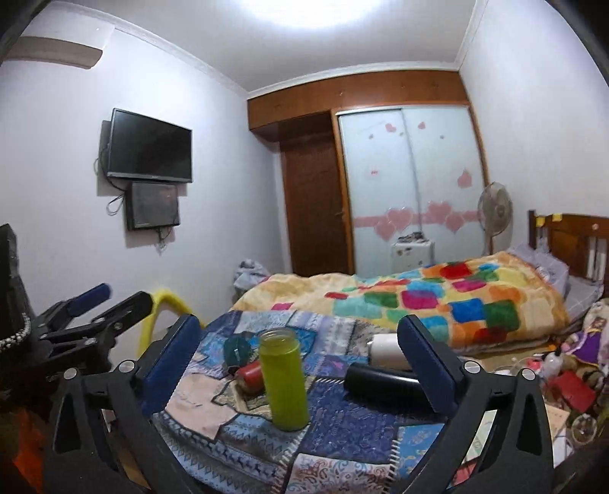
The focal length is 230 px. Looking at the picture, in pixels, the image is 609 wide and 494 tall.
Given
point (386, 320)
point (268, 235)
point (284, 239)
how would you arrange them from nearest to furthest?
1. point (386, 320)
2. point (268, 235)
3. point (284, 239)

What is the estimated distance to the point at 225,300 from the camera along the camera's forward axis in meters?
1.978

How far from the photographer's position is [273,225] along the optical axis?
2990 millimetres

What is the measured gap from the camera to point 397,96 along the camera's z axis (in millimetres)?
1843

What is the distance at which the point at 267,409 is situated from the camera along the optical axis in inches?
14.34

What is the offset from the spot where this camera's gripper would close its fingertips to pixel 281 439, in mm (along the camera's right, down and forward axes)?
(-26, 260, 155)

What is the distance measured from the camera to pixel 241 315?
96.8 centimetres

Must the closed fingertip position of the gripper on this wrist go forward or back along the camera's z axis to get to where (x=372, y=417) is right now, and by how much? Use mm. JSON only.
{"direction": "forward", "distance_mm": 184}

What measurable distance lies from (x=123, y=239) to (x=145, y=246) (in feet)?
0.576

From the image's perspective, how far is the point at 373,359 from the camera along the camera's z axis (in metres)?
0.426

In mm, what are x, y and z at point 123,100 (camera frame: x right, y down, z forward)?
(-1099, -961, 933)

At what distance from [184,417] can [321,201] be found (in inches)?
111.93

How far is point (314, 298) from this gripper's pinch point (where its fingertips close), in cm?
80.5

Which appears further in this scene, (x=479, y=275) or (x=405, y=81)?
(x=405, y=81)

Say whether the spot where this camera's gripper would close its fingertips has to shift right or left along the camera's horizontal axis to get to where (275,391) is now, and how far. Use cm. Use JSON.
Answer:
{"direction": "left", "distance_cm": 3.4}

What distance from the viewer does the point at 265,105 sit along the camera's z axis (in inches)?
92.04

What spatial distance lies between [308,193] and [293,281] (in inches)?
80.76

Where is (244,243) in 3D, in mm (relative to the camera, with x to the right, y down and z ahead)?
(-536, -90, 2348)

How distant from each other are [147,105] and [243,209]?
1.419 meters

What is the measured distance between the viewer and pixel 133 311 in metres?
0.124

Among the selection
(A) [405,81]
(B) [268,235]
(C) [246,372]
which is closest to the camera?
(C) [246,372]

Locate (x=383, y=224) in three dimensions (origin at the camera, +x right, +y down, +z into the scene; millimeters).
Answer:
(837, -275, 2179)

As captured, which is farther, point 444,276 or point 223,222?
point 223,222

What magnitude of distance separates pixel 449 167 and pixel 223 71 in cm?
243.8

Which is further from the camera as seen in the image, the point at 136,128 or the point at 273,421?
the point at 136,128

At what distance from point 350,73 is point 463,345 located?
257.7 cm

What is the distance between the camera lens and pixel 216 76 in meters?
1.785
